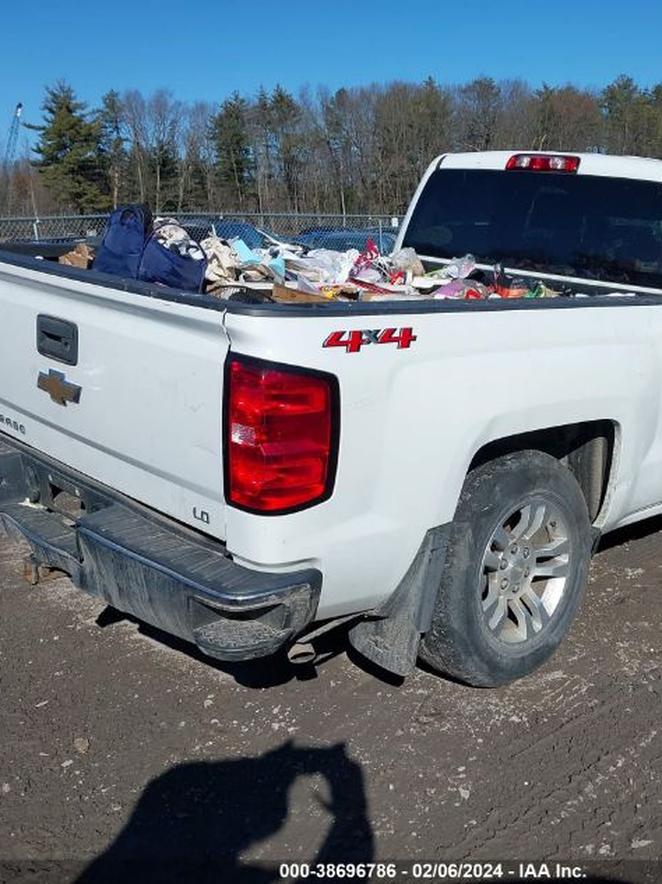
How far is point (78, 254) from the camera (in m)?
4.580
